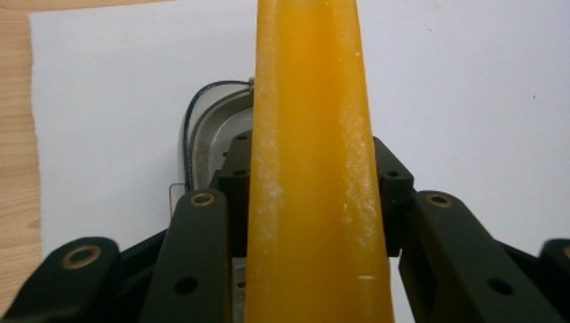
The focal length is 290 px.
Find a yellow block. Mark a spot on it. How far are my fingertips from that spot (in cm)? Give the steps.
Where the fingertips would meet: at (297, 149), depth ≈ 10.8 cm
Yellow block: at (319, 275), depth ≈ 6.6 cm
Forward = object depth - fingertip depth = 6.6 - 10.8 = -4.2 cm
Right of the fingertips ≈ 0.3 cm
Down from the fingertips ≈ 3.0 cm
Straight-line distance = √(forward² + right² + down²) = √((-4.2)² + 0.3² + 3.0²) = 5.2 cm
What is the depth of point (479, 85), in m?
0.23
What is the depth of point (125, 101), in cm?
18.0
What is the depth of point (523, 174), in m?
0.21
